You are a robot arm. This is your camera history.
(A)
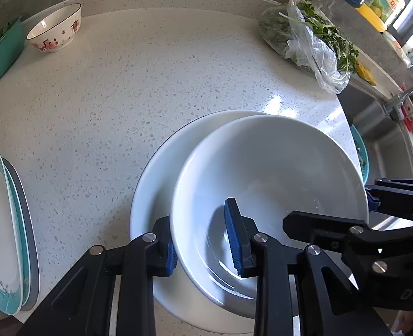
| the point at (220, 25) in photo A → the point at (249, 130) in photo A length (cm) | 27.1 |
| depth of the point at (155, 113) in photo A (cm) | 16.9 |
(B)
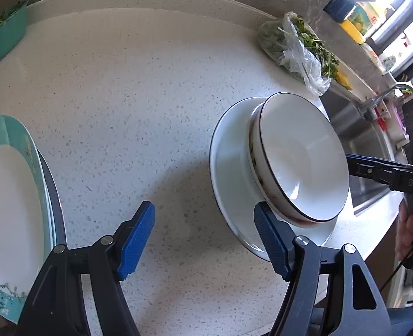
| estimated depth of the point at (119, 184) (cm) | 15.7 |
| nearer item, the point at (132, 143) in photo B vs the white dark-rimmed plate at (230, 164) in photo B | white dark-rimmed plate at (230, 164) in photo B |
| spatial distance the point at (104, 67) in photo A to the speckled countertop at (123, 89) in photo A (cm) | 5.8 |
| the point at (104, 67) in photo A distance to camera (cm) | 17.6 |
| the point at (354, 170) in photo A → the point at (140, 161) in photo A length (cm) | 18.5 |
